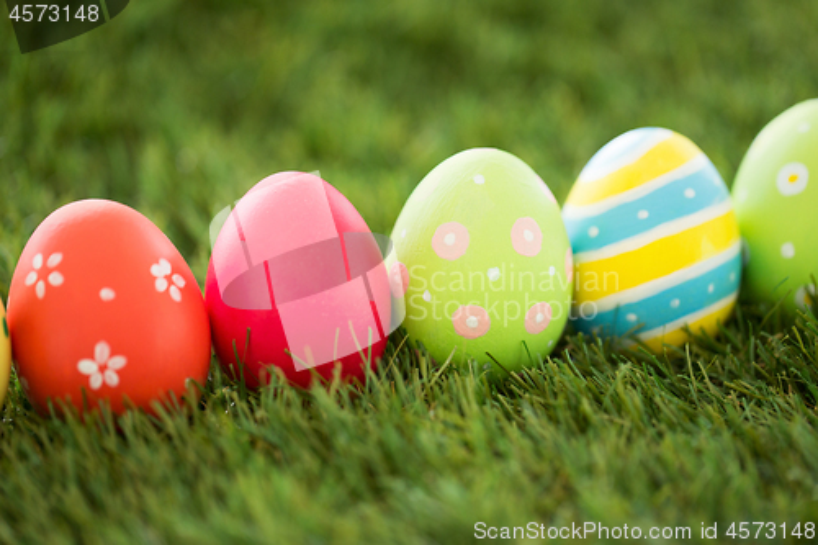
Any idea how far the green egg with white dots at (x=485, y=262) is from the orange egg with white flowers at (x=105, y=313)? [centimetres] 9.1
width of the striped easter egg at (x=653, y=241)? [centimetres] 4.4
How wide should I open the fingers to get around the green egg with white dots at (x=485, y=262)? [centimetres] 4.3
The orange egg with white flowers at (x=105, y=313) less wide than 9 cm? yes
